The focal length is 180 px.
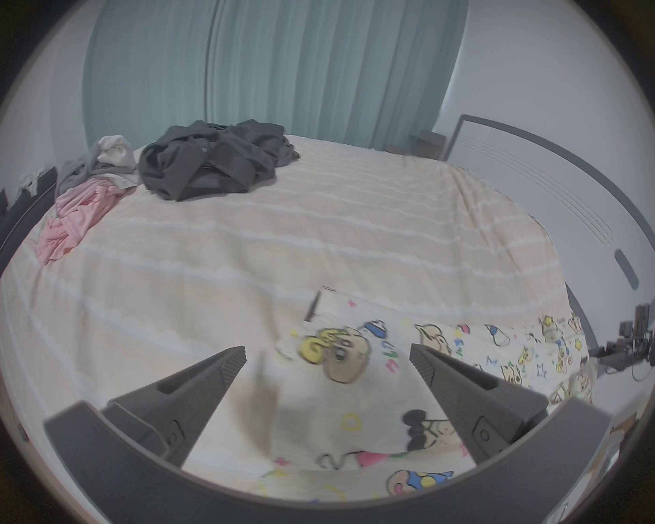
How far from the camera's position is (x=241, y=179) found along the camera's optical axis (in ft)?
0.932

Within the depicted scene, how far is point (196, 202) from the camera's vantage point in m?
0.257

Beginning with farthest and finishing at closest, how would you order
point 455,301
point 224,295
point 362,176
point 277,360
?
point 362,176, point 455,301, point 224,295, point 277,360

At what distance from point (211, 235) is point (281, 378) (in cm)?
19.0

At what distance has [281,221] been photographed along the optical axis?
0.826 ft

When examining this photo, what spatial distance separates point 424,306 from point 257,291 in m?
0.181

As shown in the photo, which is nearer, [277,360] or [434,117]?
[277,360]

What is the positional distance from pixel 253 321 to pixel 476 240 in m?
0.462

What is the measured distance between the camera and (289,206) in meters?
0.285

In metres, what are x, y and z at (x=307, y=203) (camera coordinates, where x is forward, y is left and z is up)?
(0.305, 0.034, 0.104)

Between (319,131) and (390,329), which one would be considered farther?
(319,131)

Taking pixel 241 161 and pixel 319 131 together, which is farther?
pixel 319 131

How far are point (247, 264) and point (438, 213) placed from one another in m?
0.441

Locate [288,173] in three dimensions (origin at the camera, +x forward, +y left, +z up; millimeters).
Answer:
(414, 95, 225)

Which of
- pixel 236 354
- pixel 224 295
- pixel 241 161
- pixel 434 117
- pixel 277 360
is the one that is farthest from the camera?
pixel 434 117

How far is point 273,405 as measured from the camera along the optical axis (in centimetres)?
9.8

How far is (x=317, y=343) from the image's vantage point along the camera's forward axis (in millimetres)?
100

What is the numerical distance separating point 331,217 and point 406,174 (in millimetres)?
539

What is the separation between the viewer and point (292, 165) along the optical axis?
0.469 meters

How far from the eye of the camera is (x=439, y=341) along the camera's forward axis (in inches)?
5.44

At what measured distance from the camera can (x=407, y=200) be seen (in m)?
0.414

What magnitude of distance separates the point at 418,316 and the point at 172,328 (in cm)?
23.8

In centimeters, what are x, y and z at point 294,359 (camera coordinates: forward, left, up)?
(9.2, 1.8, -5.5)
